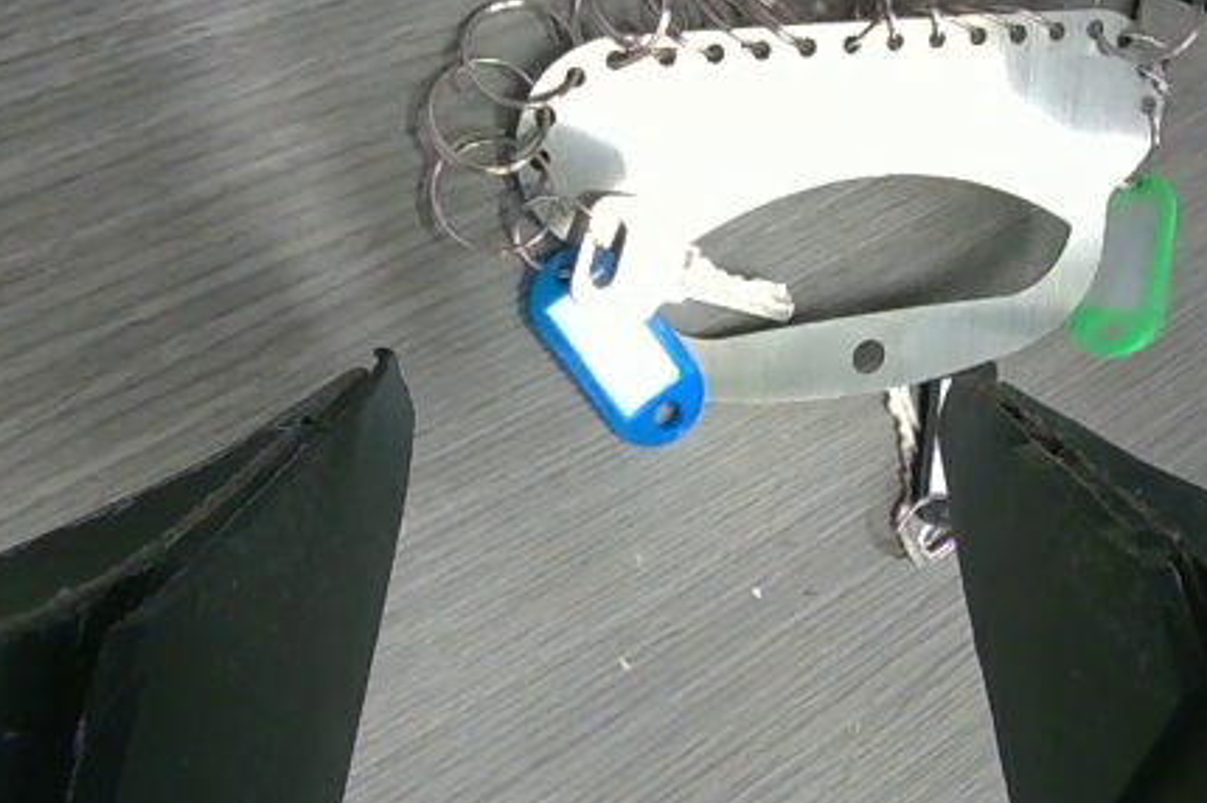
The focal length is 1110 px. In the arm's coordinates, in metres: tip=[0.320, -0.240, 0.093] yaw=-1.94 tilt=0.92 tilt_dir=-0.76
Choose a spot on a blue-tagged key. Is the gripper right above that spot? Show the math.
Blue-tagged key: pixel (613, 363)
Spot straight below the gripper: (506, 341)
Gap right in the picture ≈ 0.020 m
Gap up in the picture ≈ -0.005 m
Picture right, in the arm's axes = (cos(yaw), sin(yaw)) = (cos(-1.94), sin(-1.94)) = (-0.361, -0.933)
Picture up, in the arm's axes = (-sin(yaw), cos(yaw)) = (0.933, -0.361)
Move = gap right × picture right + gap up × picture up = 0.020 × (-0.361, -0.933) + (-0.005) × (0.933, -0.361) = (-0.012, -0.017) m
Goal = tip + move = (0.320, -0.240) + (-0.012, -0.017) = (0.308, -0.257) m
Length of the move = √((-0.012)² + (-0.017)²) = 0.021 m
Lined up (within 0.02 m)? 0.021 ≥ 0.02, so no
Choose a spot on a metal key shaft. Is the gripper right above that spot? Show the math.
Metal key shaft: pixel (905, 430)
Spot straight below the gripper: (506, 341)
Gap right in the picture ≈ 0.098 m
Gap up in the picture ≈ -0.027 m
Picture right, in the arm's axes = (cos(yaw), sin(yaw)) = (cos(-1.94), sin(-1.94)) = (-0.361, -0.933)
Picture up, in the arm's axes = (-sin(yaw), cos(yaw)) = (0.933, -0.361)
Move = gap right × picture right + gap up × picture up = 0.098 × (-0.361, -0.933) + (-0.027) × (0.933, -0.361) = (-0.061, -0.082) m
Goal = tip + move = (0.320, -0.240) + (-0.061, -0.082) = (0.259, -0.322) m
Length of the move = √((-0.061)² + (-0.082)²) = 0.102 m
Lined up (within 0.02 m)? 0.102 ≥ 0.02, so no
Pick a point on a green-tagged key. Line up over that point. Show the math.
Green-tagged key: pixel (1124, 268)
Spot straight below the gripper: (506, 341)
Gap right in the picture ≈ 0.154 m
Gap up in the picture ≈ 0.011 m
Picture right, in the arm's axes = (cos(yaw), sin(yaw)) = (cos(-1.94), sin(-1.94)) = (-0.361, -0.933)
Picture up, in the arm's axes = (-sin(yaw), cos(yaw)) = (0.933, -0.361)
Move = gap right × picture right + gap up × picture up = 0.154 × (-0.361, -0.933) + 0.011 × (0.933, -0.361) = (-0.045, -0.148) m
Goal = tip + move = (0.320, -0.240) + (-0.045, -0.148) = (0.275, -0.388) m
Length of the move = √((-0.045)² + (-0.148)²) = 0.155 m
Lined up before moving (within 0.02 m)? 0.155 ≥ 0.02, so no
